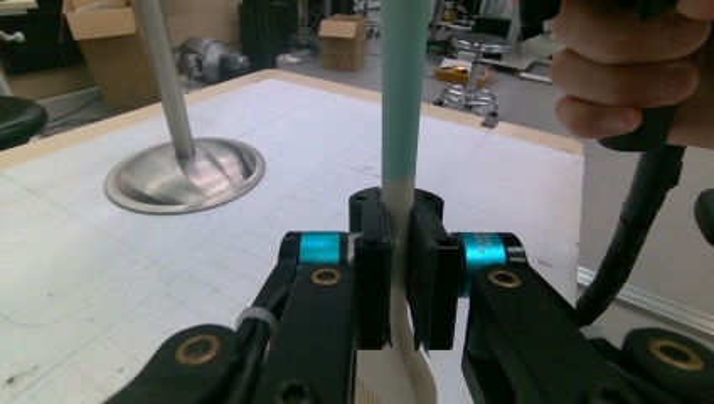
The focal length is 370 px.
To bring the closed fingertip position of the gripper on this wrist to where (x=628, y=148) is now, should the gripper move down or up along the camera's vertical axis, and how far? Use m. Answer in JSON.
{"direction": "up", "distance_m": 0.029}

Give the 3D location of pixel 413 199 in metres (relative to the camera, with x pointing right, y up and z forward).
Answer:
(0.015, 0.001, 0.099)

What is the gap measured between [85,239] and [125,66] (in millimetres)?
2050

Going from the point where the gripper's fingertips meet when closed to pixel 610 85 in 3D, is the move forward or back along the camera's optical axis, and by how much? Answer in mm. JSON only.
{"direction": "forward", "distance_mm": 22}

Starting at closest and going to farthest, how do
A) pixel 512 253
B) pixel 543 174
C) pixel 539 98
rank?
pixel 512 253 < pixel 543 174 < pixel 539 98

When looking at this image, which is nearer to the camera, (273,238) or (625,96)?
(625,96)

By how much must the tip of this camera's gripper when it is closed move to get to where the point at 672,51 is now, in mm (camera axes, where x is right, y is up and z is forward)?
(94, 57, 6)

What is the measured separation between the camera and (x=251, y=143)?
1.402 ft

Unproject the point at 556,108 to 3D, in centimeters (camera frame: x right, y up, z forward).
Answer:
(8.9, 4.1, 16.2)

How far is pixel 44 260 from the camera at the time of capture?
26.1cm

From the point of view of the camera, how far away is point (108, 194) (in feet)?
1.065

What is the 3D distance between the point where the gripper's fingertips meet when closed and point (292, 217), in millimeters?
213

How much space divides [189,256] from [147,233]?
5.0 cm

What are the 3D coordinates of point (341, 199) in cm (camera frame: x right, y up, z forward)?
(-1.5, 0.2, 34.3)

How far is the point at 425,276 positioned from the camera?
0.085m

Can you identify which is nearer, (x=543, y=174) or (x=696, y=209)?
(x=696, y=209)

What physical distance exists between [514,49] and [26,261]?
358.7 centimetres

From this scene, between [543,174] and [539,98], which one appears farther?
[539,98]

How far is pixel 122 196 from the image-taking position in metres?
0.323

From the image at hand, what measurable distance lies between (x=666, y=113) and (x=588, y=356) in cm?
13.3

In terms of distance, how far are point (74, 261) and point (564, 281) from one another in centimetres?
35.9

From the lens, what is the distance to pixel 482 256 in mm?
81

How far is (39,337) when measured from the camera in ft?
0.694

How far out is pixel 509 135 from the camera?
1.666ft

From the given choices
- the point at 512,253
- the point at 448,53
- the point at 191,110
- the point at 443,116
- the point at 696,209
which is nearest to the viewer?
the point at 512,253

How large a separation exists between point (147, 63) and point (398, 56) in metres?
2.298

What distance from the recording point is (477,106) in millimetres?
2195
